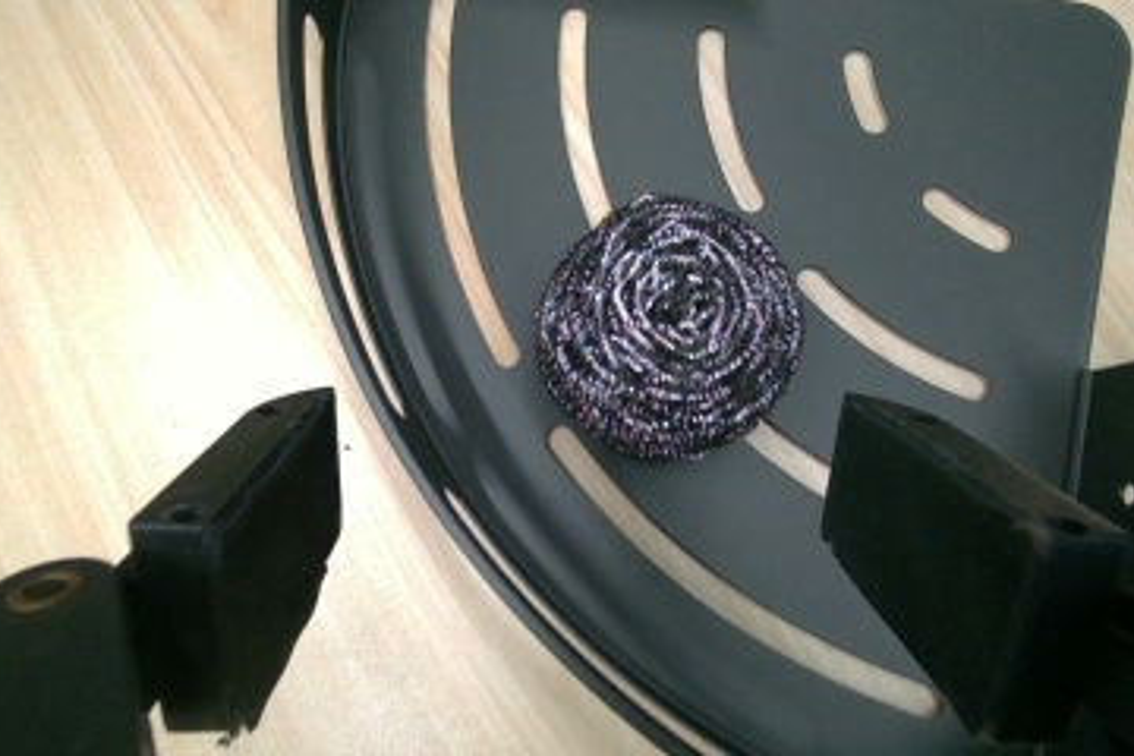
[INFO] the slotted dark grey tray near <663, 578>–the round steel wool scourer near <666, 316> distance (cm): 7.3
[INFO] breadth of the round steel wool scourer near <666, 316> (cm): 5.6
